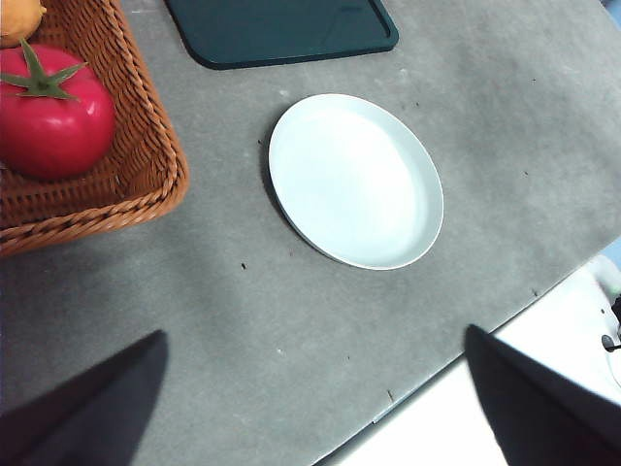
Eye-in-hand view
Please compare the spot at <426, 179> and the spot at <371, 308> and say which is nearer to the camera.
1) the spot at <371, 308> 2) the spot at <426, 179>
1
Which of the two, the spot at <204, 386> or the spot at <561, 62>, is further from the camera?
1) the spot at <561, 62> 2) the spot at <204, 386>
1
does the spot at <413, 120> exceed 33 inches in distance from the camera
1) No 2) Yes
1
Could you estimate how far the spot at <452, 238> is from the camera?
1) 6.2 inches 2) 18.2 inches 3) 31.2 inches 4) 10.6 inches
2
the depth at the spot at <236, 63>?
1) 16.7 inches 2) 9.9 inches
1
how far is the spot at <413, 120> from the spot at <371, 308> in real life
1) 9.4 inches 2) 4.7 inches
1
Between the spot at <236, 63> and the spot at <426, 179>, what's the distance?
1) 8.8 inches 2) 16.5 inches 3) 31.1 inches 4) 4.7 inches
1
